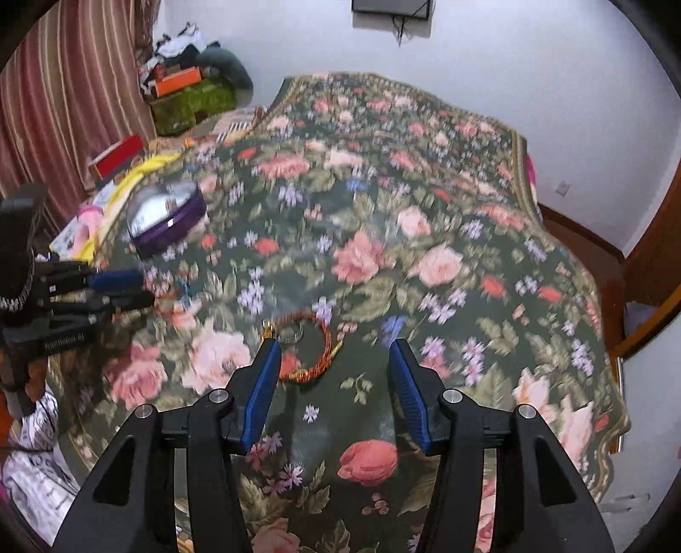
Looking at this photo, would you say the spot at pixel (413,291) is nearer to the camera than the spot at pixel (433,240)? Write 1 for yes and 0 for no. 1
Compute the depth of the spot at pixel (557,267) in camera coordinates. Report lengths in cm. 18 cm
For the log: distance between the spot at pixel (557,267) and the spot at pixel (433,240), in cm? 13 cm
Which one's further back, the spot at pixel (256,98) or the spot at pixel (453,365)? the spot at pixel (256,98)
How far is the spot at pixel (218,360) from me, looking through this camera, in cm? 18 cm
Let me check the distance from the spot at pixel (218,360) to the spot at pixel (256,98). Report lengths in cm. 188 cm
If you stretched a string from the spot at pixel (413,291) straight to the spot at pixel (453,365), how long would it be, in cm? 7 cm
What depth does the camera see the spot at pixel (269,345) at, in cm? 11 cm
